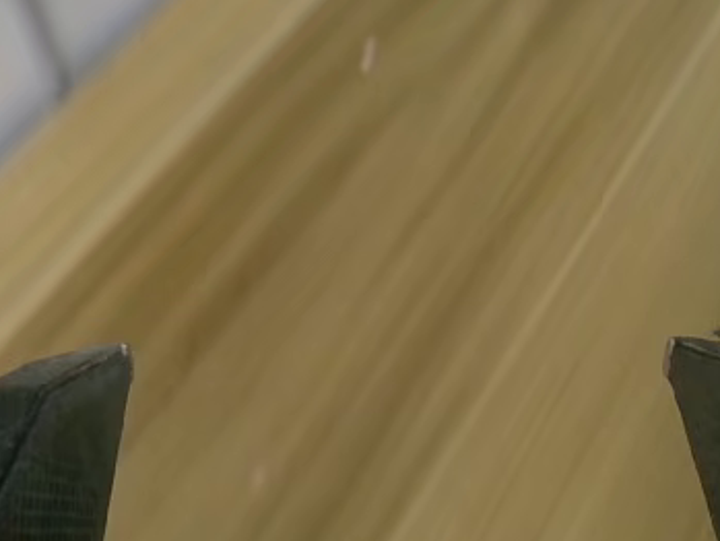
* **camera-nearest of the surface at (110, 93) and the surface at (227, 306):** the surface at (227, 306)
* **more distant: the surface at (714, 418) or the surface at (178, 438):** the surface at (178, 438)
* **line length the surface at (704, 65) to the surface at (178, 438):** 9.4 inches
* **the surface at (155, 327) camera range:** 10.5 inches
